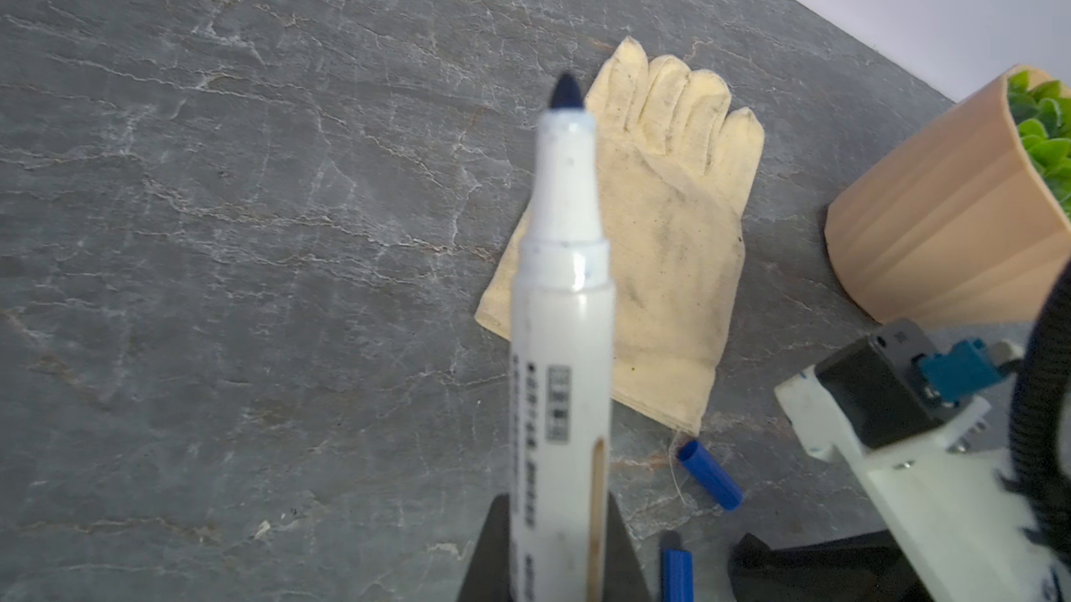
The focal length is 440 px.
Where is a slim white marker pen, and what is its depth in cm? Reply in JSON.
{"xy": [561, 288], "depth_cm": 5.2}
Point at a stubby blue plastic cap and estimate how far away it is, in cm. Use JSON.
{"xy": [695, 458], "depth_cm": 22.2}
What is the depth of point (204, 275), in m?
0.186
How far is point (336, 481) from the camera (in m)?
0.178
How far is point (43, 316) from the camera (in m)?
0.164
